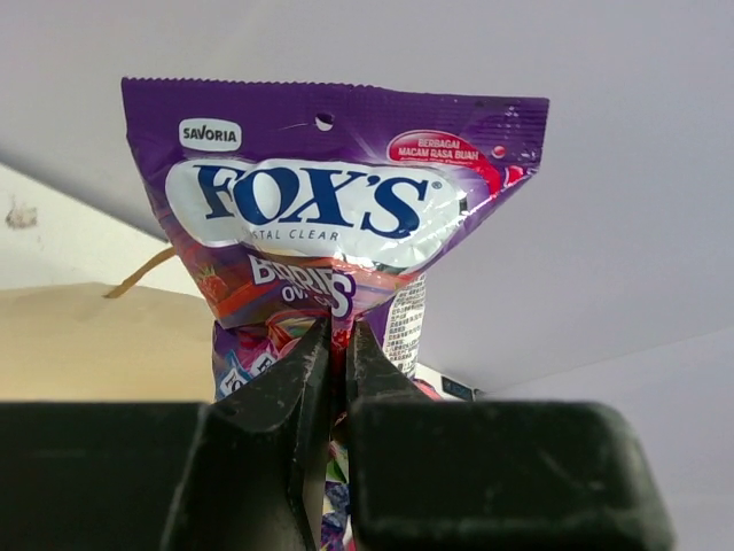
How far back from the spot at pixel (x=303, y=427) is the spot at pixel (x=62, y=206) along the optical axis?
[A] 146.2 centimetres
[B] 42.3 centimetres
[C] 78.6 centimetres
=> [B] 42.3 centimetres
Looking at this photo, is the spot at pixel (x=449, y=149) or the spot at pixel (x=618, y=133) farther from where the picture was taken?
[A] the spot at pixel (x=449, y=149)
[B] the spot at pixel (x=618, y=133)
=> [B] the spot at pixel (x=618, y=133)
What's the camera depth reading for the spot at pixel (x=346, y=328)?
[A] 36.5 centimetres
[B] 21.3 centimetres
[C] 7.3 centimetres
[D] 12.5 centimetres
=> [D] 12.5 centimetres
